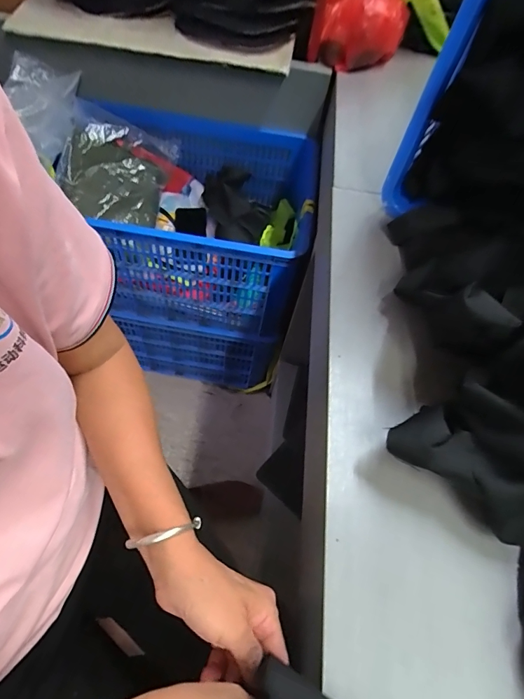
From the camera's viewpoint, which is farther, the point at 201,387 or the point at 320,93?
the point at 201,387

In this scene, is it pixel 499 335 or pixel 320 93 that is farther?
pixel 320 93

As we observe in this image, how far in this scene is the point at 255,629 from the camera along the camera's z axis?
0.308 meters

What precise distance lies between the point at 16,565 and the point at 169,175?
0.955 m

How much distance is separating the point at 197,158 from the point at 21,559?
976 mm

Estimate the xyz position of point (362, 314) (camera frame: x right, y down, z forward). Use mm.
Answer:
(131, -46, 529)

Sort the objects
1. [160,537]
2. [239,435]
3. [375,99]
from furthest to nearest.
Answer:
[239,435]
[375,99]
[160,537]

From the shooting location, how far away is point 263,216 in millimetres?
964

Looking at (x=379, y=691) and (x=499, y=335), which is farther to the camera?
(x=499, y=335)

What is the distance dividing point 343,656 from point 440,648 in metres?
0.086

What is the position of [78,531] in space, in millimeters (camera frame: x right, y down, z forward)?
(-178, 177, 367)

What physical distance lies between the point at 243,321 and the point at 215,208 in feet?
0.966

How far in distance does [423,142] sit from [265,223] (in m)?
0.433

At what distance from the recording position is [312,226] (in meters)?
0.825

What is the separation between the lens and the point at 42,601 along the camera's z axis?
0.335 meters

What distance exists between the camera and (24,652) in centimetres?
34.4

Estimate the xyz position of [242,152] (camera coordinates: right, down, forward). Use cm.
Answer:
(-5.4, -49.7, 100.6)

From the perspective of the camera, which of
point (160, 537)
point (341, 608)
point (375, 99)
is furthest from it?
point (375, 99)

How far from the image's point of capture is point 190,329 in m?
0.998

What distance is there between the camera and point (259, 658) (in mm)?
300

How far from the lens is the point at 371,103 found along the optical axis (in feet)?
2.903

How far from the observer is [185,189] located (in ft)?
3.316

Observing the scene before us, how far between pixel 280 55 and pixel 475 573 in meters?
0.936
